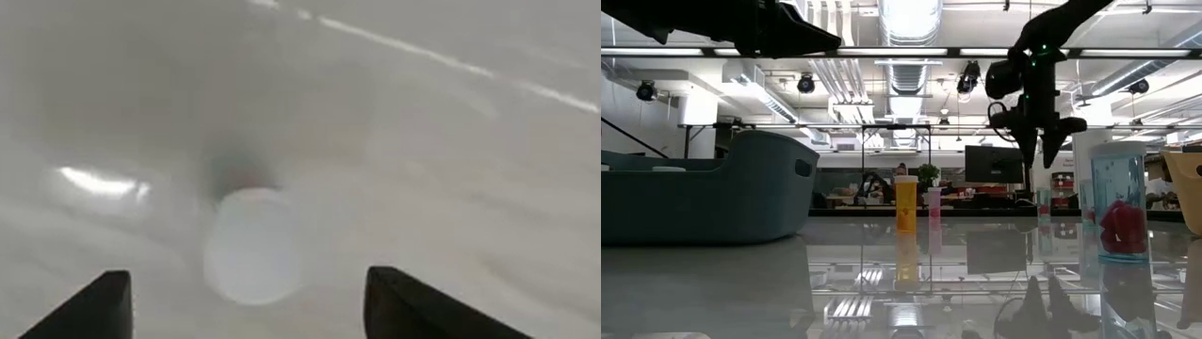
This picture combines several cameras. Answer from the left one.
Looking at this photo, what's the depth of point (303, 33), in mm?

Roughly 199 millimetres from the viewpoint.

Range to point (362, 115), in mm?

About 206 millimetres.

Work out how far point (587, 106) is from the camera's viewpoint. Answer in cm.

Maybe 21.5 centimetres.

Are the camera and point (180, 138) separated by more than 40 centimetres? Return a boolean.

false

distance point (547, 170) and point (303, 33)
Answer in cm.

8.8 centimetres

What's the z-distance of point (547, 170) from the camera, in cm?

About 21.8 centimetres from the camera.

